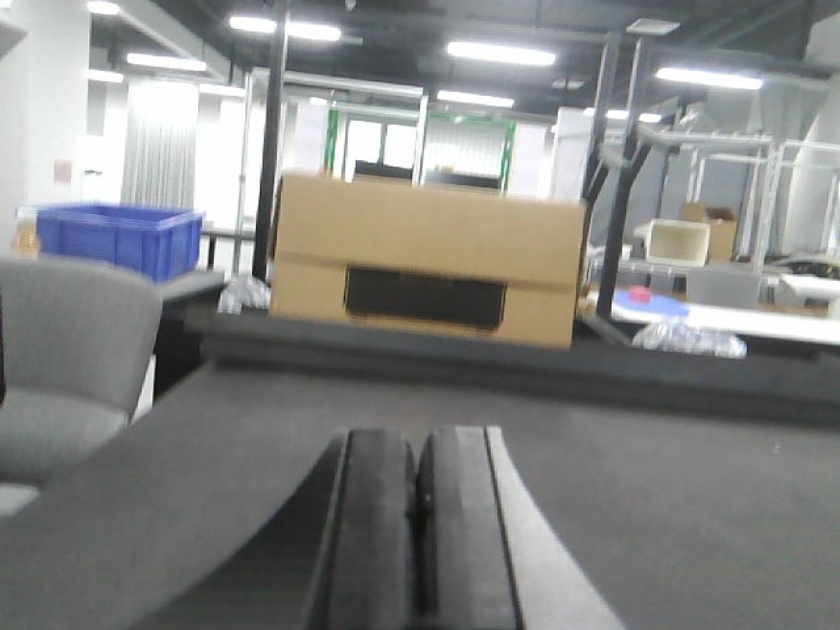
Q: For a two-finger grasp, how wide is the cardboard box @ (460,263)?
A: 0.2 m
Q: What's the 3D distance the plastic bag @ (672,335) to the blue crate @ (152,242)?
A: 1.3 m
Q: how long is the cardboard box @ (460,263) actually, not in the image
A: 0.5 m
